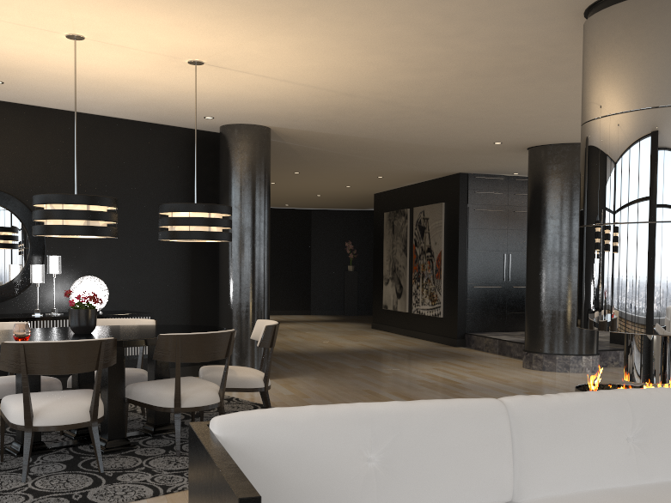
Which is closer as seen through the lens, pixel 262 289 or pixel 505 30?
pixel 505 30

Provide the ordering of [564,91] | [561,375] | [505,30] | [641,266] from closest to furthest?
[641,266], [505,30], [564,91], [561,375]

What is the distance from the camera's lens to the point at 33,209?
731 centimetres

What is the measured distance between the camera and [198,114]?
767cm

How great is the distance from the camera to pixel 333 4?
445cm

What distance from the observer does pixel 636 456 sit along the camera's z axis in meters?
2.56

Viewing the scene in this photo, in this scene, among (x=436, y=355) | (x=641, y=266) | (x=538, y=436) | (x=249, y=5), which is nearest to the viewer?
(x=538, y=436)

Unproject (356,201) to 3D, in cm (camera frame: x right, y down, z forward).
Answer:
(49, -113, 1722)

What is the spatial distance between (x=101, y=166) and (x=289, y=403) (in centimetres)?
310

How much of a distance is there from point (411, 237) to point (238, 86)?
24.8ft

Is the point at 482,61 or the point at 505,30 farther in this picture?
the point at 482,61

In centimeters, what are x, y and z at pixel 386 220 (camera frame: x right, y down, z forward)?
(98, -60, 1467)

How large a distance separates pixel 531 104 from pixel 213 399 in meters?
4.00

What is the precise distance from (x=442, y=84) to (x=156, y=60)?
7.43 feet

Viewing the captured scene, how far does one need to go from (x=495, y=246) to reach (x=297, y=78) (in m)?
6.64

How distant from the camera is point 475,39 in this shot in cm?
506

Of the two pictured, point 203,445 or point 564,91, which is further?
point 564,91

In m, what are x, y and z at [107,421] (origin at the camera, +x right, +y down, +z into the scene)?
(-1.48, 1.11, 4.91)

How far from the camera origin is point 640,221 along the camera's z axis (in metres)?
3.98

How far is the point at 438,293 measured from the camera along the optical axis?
12404 millimetres

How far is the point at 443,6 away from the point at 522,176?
26.7 feet

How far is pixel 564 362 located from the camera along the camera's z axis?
29.4ft

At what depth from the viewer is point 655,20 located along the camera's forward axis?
156 inches
